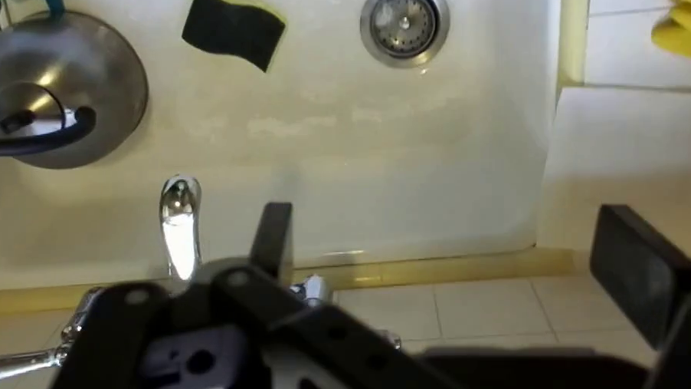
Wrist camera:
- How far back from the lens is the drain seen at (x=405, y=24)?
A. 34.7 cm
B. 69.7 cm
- B
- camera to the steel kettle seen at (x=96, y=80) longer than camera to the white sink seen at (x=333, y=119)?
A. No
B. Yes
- A
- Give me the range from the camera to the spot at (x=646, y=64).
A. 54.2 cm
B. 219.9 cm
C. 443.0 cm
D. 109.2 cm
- A
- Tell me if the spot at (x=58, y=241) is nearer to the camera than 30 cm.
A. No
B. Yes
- A
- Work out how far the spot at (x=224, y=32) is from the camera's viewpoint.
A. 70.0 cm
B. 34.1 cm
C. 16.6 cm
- A
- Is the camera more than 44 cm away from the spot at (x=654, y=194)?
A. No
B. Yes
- B
